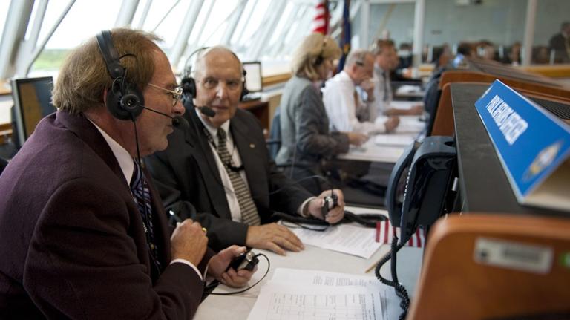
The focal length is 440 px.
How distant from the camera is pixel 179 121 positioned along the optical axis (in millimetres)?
1291

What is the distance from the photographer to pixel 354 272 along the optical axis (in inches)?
48.3

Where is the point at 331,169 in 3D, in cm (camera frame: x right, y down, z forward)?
(26, 6, 251)

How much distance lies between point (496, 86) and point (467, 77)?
35.1 inches

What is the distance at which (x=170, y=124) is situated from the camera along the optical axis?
3.75 feet

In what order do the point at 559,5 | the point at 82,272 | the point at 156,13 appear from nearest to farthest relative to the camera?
1. the point at 82,272
2. the point at 156,13
3. the point at 559,5

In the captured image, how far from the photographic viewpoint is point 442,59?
584 cm

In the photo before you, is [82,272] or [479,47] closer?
[82,272]

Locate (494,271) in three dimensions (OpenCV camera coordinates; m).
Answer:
(0.16, 0.08, 0.33)

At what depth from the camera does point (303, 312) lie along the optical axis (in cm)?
101

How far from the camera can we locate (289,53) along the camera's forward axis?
11.4 m

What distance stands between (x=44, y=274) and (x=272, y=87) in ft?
18.3

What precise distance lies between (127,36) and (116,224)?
1.47 feet

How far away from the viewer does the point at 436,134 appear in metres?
1.46

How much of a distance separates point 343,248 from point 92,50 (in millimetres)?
895

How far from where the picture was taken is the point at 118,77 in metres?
0.96

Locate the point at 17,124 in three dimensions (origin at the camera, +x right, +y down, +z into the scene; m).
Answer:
(-1.07, -0.14, 1.76)

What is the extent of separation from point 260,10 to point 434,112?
6509 mm

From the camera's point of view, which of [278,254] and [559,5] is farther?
[559,5]

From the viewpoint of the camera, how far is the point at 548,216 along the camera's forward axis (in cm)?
38

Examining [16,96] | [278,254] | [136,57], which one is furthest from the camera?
[16,96]

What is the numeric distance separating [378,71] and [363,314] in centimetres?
392
